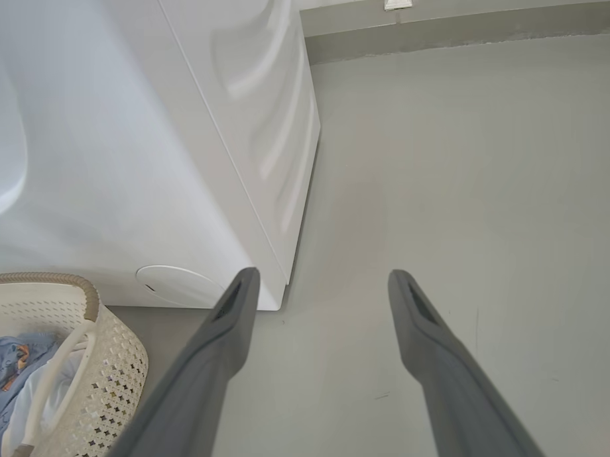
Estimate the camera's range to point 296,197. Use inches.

18.8 in

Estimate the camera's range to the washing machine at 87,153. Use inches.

9.1 in

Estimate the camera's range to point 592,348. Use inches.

12.7 in

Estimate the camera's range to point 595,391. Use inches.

11.8 in

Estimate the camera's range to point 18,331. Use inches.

18.1 in

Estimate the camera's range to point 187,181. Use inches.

9.4 in

